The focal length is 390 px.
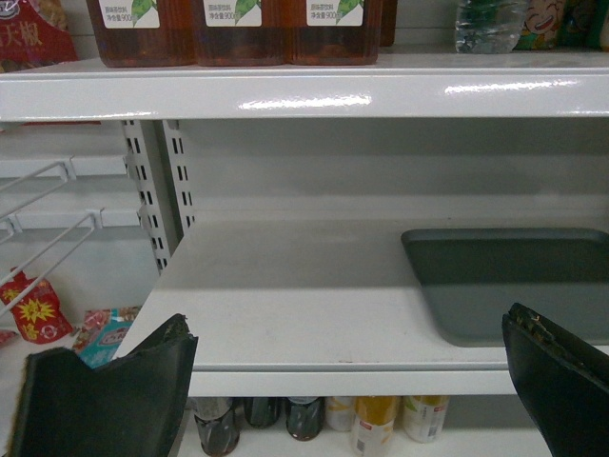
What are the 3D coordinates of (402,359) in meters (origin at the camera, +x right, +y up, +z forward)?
(0.096, -0.129, 0.410)

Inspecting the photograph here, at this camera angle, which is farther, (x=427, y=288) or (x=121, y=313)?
(x=121, y=313)

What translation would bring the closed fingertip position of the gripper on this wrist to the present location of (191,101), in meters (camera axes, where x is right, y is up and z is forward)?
(-0.089, 0.114, 0.156)

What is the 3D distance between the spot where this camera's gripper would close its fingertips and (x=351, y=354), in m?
0.333

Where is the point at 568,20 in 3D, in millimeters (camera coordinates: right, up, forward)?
(302, 259, 455)

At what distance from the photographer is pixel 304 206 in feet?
2.238

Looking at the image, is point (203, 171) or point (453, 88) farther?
point (203, 171)

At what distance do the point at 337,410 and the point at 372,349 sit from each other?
247 mm

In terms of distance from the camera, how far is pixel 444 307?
1.559ft

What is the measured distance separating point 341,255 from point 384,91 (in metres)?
0.360

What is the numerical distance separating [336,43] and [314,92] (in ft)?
0.187

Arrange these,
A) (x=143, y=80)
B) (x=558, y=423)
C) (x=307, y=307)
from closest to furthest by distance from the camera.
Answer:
(x=558, y=423)
(x=143, y=80)
(x=307, y=307)

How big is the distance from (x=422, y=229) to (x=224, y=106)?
445mm

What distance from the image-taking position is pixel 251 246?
61.7cm

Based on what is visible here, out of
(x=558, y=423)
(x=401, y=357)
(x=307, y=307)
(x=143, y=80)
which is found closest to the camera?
(x=558, y=423)

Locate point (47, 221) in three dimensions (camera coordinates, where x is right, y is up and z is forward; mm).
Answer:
(-453, 30, 656)

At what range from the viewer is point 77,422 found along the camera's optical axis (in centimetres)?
6.5

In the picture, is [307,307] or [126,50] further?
[307,307]

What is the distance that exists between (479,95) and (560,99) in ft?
0.181

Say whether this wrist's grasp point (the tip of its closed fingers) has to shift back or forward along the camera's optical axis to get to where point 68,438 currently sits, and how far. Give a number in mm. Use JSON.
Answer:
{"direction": "back", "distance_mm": 37}

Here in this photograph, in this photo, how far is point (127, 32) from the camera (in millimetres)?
276

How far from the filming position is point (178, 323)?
0.306ft

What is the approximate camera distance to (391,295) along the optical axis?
50.6cm

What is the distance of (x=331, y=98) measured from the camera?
25.6cm

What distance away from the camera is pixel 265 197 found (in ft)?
2.206

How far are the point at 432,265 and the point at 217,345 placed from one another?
0.319 metres

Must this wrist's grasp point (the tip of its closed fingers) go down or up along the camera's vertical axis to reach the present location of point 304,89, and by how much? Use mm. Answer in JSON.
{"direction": "up", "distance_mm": 121}
